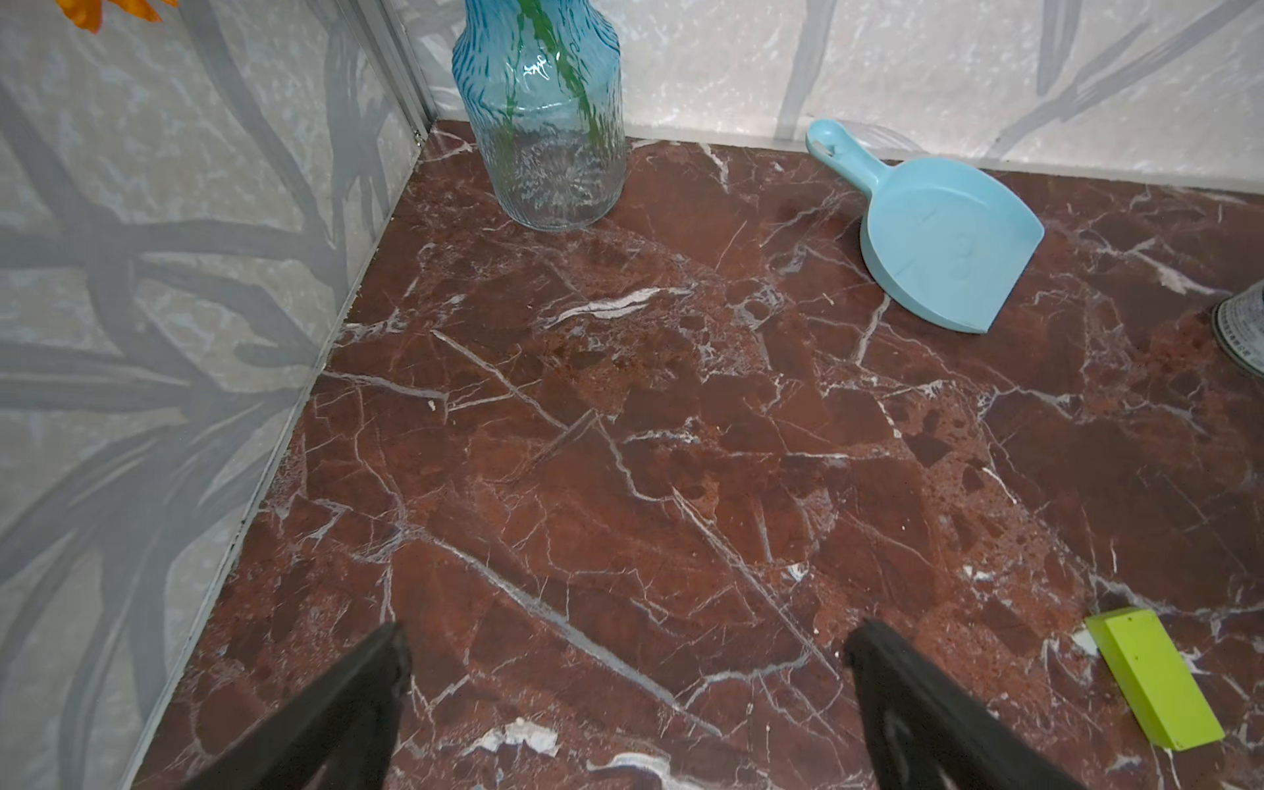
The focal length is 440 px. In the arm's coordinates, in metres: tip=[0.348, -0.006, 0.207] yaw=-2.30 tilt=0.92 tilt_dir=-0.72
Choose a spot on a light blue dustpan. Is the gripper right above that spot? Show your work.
Light blue dustpan: pixel (950, 232)
Where the gripper would land: (633, 627)
Gap right in the picture ≈ 0.274 m
Gap up in the picture ≈ 0.285 m
Picture right, in the arm's axes = (cos(yaw), sin(yaw)) = (cos(-2.30), sin(-2.30)) = (-0.666, -0.746)
Picture up, in the arm's axes = (-sin(yaw), cos(yaw)) = (0.746, -0.666)
Move = gap right × picture right + gap up × picture up = 0.274 × (-0.666, -0.746) + 0.285 × (0.746, -0.666) = (0.030, -0.394) m
Target = tip + move = (0.348, -0.006) + (0.030, -0.394) = (0.378, -0.400) m
Distance to move = √(0.030² + (-0.394)²) = 0.395 m
Lined up (within 0.02 m)? 0.395 ≥ 0.02, so no
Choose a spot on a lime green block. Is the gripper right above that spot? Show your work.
Lime green block: pixel (1116, 637)
Where the gripper would land: (633, 627)
Gap right in the picture ≈ 0.275 m
Gap up in the picture ≈ -0.005 m
Picture right, in the arm's axes = (cos(yaw), sin(yaw)) = (cos(-2.30), sin(-2.30)) = (-0.666, -0.746)
Picture up, in the arm's axes = (-sin(yaw), cos(yaw)) = (0.746, -0.666)
Move = gap right × picture right + gap up × picture up = 0.275 × (-0.666, -0.746) + (-0.005) × (0.746, -0.666) = (-0.187, -0.202) m
Target = tip + move = (0.348, -0.006) + (-0.187, -0.202) = (0.161, -0.208) m
Distance to move = √((-0.187)² + (-0.202)²) = 0.275 m
Lined up (within 0.02 m)? 0.275 ≥ 0.02, so no
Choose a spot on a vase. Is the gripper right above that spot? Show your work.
Vase: pixel (537, 51)
Where the gripper would land: (633, 627)
Gap right in the picture ≈ -0.063 m
Gap up in the picture ≈ 0.334 m
Picture right, in the arm's axes = (cos(yaw), sin(yaw)) = (cos(-2.30), sin(-2.30)) = (-0.666, -0.746)
Picture up, in the arm's axes = (-sin(yaw), cos(yaw)) = (0.746, -0.666)
Move = gap right × picture right + gap up × picture up = -0.063 × (-0.666, -0.746) + 0.334 × (0.746, -0.666) = (0.291, -0.175) m
Target = tip + move = (0.348, -0.006) + (0.291, -0.175) = (0.639, -0.181) m
Distance to move = √(0.291² + (-0.175)²) = 0.340 m
Lined up (within 0.02 m)? 0.340 ≥ 0.02, so no
